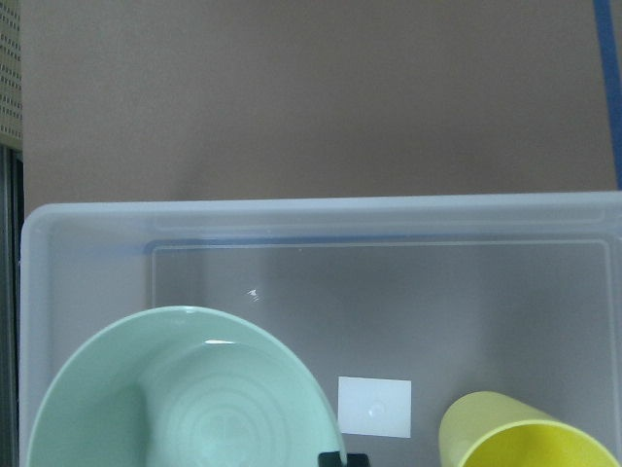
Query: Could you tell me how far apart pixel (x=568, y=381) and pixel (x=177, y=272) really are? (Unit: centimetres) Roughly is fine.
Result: 25 centimetres
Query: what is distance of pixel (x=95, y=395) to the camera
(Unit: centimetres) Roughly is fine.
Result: 19 centimetres
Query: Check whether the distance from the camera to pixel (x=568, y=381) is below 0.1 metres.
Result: no
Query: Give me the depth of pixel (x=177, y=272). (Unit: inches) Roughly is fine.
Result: 12 inches
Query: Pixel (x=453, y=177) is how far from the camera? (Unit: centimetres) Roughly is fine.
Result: 29 centimetres
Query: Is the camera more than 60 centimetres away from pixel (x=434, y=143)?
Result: no
